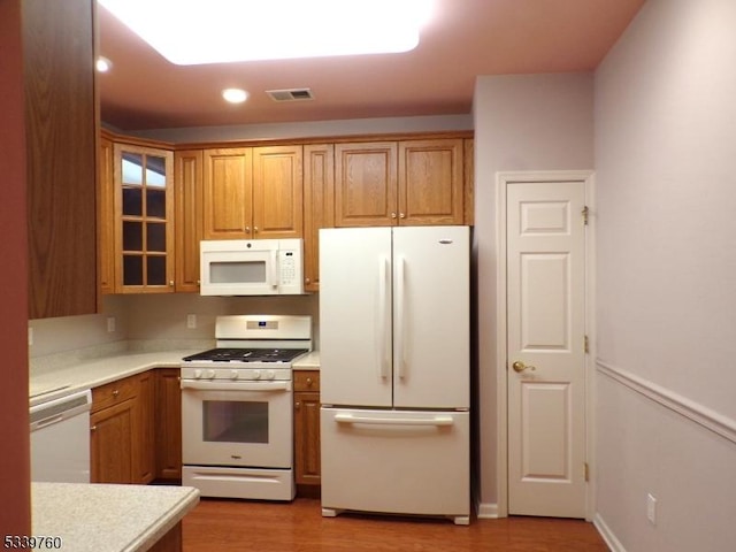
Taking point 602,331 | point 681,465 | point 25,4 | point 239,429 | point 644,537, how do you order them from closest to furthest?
point 25,4
point 681,465
point 644,537
point 602,331
point 239,429

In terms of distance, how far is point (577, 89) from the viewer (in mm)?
2699

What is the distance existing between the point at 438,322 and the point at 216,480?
181cm

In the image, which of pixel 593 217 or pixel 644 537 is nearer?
pixel 644 537

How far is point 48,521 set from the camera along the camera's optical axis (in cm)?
99

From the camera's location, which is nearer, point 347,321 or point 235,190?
point 347,321

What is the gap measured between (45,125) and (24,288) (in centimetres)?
28

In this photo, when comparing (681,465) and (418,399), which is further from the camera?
(418,399)

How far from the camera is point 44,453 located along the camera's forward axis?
6.94 ft

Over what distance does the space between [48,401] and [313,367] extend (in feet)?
4.63

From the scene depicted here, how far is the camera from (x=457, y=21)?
2.14m

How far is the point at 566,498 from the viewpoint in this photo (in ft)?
8.90

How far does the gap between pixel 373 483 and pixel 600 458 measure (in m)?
1.32

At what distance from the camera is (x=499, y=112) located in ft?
9.07

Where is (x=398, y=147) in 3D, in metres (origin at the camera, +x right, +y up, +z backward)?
(0.21, 0.89, -3.14)

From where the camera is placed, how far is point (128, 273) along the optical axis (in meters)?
3.18

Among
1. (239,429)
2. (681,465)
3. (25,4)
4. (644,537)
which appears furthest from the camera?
(239,429)

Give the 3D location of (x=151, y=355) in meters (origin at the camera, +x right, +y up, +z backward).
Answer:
(-1.65, -0.61, -3.44)

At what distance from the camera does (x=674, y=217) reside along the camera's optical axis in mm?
1757

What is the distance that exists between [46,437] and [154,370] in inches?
38.5

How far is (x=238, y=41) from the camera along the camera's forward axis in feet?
7.53

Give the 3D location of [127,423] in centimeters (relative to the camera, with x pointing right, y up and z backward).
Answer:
(-150, -92, -282)

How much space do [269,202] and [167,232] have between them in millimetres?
788
